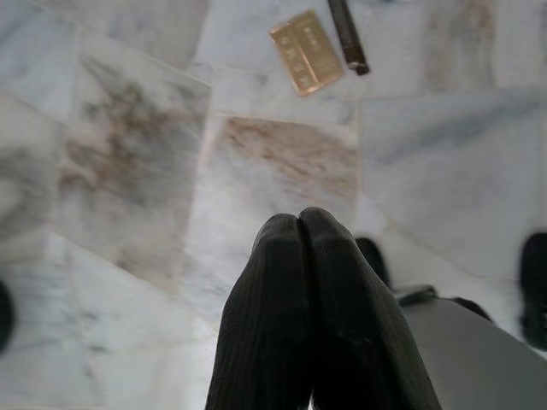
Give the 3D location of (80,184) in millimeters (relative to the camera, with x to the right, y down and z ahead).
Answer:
(-439, -40, 758)

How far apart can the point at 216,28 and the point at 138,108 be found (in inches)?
9.02

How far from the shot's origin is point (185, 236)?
0.698 m

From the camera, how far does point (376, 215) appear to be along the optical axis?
63.6 centimetres

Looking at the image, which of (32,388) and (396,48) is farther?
(32,388)

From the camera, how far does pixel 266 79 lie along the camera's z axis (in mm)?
668

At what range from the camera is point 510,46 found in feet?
1.989

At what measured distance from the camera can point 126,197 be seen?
72.5 cm

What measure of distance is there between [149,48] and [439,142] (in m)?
0.600

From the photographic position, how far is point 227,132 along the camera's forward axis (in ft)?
2.241

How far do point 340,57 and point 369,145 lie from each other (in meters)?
0.171

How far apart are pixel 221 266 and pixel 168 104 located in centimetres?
34.4

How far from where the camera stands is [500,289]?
23.96 inches

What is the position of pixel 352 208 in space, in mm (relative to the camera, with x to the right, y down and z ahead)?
(136, 11, 643)

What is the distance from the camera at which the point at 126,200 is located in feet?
2.378

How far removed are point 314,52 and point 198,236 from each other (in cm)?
41.6

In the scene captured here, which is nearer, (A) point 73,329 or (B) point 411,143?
(B) point 411,143

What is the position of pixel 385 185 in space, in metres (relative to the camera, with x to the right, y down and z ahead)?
(0.193, -0.032, 0.633)

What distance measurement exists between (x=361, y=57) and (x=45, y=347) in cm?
95.2

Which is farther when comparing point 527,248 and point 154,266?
point 154,266

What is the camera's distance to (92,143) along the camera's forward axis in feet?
2.449
